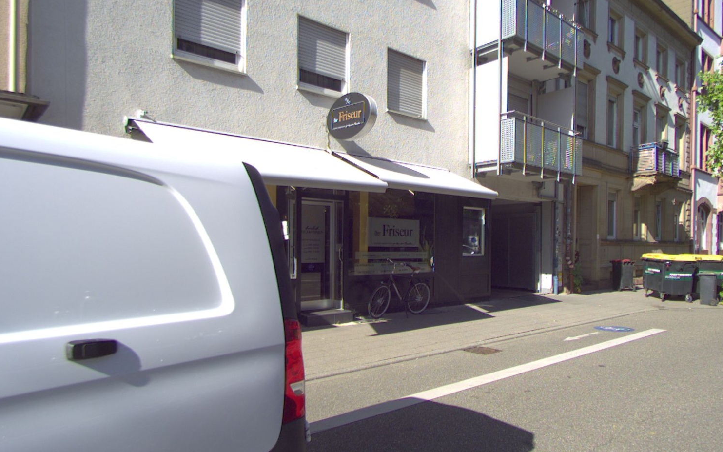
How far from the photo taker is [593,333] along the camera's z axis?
8748mm

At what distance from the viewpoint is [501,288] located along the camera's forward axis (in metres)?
15.5

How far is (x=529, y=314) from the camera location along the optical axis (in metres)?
10.7

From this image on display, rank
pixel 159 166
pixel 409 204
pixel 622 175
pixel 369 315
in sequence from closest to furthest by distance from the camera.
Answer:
pixel 159 166 < pixel 369 315 < pixel 409 204 < pixel 622 175

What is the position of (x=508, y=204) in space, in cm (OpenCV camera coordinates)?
(497, -69, 1623)

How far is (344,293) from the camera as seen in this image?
9586mm

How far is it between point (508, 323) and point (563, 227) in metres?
6.70

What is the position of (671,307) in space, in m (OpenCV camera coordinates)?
(8.20, 2.08, 12.61)

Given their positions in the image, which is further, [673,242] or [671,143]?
[673,242]

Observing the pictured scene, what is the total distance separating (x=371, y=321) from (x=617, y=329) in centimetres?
474

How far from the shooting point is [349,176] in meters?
7.38

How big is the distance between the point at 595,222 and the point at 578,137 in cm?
295

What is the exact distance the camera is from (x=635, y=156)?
18102 mm

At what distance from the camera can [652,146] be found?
17705mm

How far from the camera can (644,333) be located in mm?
8659

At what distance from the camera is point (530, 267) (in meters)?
15.3

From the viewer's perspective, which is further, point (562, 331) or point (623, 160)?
point (623, 160)

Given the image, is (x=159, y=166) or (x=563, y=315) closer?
(x=159, y=166)

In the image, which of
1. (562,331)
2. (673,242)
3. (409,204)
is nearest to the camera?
(562,331)

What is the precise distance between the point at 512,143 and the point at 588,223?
7.36 meters

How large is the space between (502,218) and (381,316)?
314 inches

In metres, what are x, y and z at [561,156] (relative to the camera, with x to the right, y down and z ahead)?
(5.15, -1.71, 12.38)

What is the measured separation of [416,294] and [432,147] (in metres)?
3.32
